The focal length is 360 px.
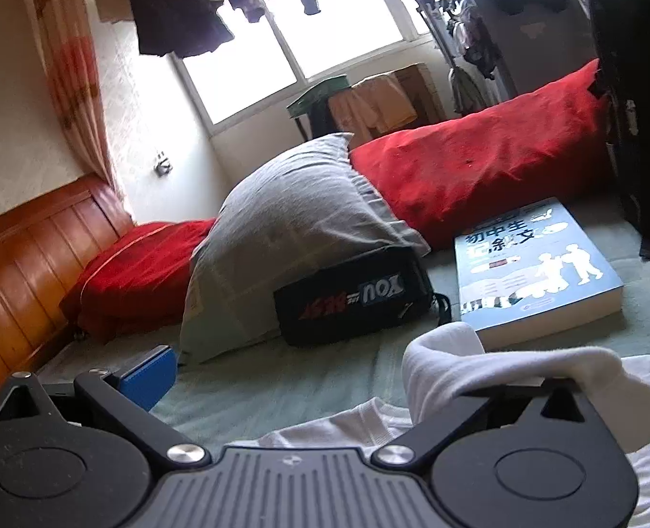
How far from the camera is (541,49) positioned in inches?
44.83

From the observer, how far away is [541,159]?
0.495 meters

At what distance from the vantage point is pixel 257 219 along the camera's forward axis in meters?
0.610

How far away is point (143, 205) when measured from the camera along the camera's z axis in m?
1.744

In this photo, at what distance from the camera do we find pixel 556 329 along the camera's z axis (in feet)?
0.962

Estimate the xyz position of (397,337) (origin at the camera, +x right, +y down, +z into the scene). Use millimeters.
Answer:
(88, 87, 414)

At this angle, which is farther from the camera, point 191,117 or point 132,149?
point 191,117

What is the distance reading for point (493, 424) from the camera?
0.258ft

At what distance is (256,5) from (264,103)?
700mm

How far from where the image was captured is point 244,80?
224.4 centimetres

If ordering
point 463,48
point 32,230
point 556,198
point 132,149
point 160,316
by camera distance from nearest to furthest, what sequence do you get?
point 556,198, point 160,316, point 32,230, point 463,48, point 132,149

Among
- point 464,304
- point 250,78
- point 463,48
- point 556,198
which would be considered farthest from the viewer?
point 250,78

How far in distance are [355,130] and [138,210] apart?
47.00 inches

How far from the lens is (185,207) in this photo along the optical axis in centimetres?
207.3

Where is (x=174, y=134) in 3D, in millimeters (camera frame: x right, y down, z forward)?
(-981, -871, 2102)

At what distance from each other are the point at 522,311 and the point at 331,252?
0.268 metres

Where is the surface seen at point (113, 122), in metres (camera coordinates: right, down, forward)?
(-1.167, -0.808, 1.622)

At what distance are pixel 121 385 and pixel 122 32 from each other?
2.633 meters

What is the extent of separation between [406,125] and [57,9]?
181.8 cm

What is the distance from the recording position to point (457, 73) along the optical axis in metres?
1.516

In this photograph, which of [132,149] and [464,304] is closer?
[464,304]

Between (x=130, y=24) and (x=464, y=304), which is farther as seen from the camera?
(x=130, y=24)

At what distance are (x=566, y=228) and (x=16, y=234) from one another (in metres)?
1.560
